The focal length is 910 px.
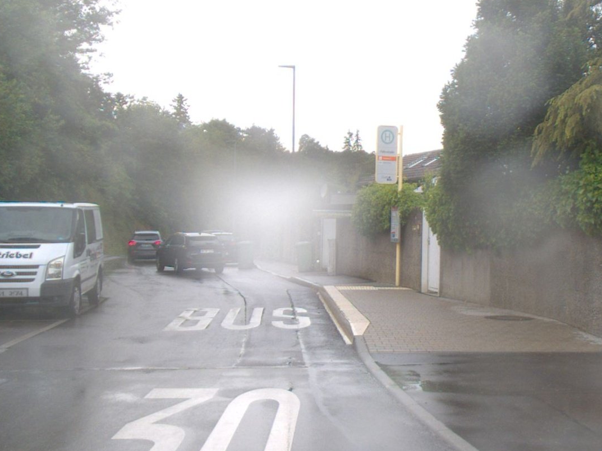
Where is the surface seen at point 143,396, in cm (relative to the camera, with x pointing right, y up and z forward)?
(-143, -149, 837)

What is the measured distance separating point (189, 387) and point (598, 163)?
20.9 feet

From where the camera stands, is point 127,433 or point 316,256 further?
point 316,256

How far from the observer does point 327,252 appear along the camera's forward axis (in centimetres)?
3280

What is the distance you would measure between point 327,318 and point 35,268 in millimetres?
4910

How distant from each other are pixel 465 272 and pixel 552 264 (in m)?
3.91

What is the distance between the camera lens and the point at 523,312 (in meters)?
14.0

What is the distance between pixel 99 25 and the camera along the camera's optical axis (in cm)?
3539

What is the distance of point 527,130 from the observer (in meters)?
13.6

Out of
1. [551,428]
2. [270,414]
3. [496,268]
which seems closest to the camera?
[270,414]

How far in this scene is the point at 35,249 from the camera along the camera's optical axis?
51.3 feet

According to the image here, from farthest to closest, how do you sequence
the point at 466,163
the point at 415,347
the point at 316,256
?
the point at 316,256
the point at 466,163
the point at 415,347

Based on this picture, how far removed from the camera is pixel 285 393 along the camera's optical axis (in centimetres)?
846

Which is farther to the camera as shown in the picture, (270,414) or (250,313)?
(250,313)

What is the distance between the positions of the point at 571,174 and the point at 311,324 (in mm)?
4589

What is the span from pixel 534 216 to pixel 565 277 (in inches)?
43.8

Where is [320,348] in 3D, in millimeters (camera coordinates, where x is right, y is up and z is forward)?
(242, -1484, 11449)

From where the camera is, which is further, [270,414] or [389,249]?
[389,249]

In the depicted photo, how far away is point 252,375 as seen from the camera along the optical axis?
9480 millimetres

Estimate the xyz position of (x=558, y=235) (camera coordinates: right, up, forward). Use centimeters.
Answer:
(385, -14, 1330)

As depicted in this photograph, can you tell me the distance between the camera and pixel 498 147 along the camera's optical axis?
14.0 metres

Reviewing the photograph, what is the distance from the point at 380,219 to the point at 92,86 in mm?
14787

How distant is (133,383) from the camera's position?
908 cm
